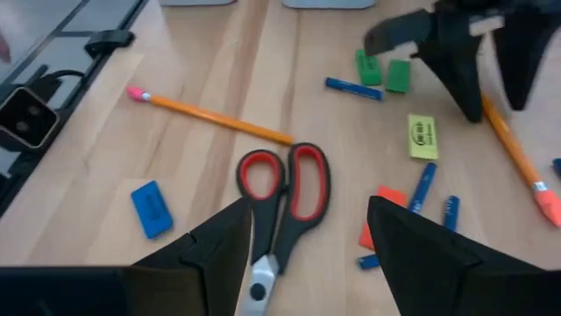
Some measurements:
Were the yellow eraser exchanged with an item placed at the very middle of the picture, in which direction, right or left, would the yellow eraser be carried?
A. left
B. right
A
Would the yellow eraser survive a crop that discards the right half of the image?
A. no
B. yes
A
